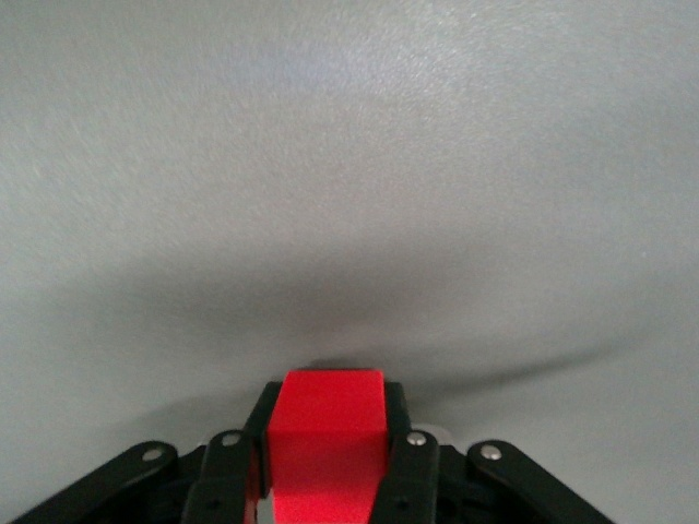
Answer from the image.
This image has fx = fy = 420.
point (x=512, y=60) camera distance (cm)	14.0
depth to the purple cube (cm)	Not in view.
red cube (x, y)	(x=327, y=448)
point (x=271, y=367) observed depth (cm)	16.0
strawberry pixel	Strawberry not found.
